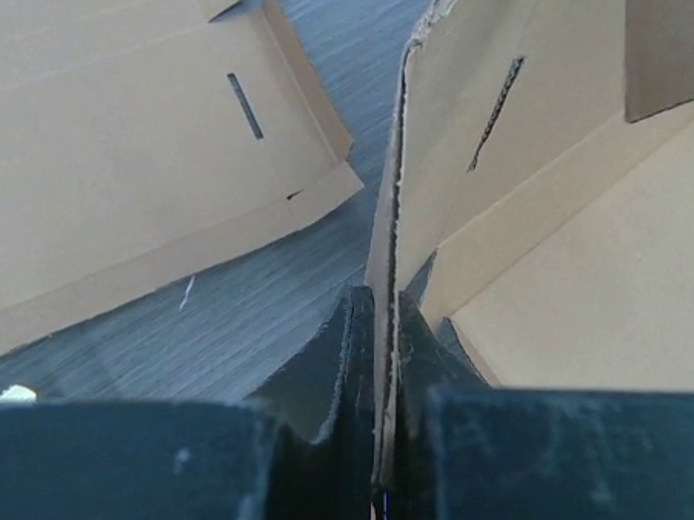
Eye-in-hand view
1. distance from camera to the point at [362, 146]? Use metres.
0.364
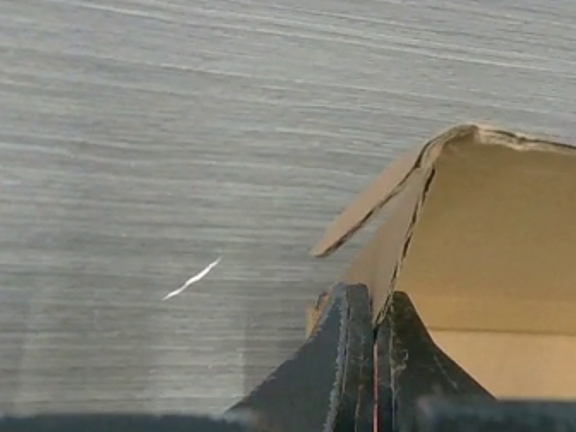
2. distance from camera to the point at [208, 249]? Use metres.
0.269
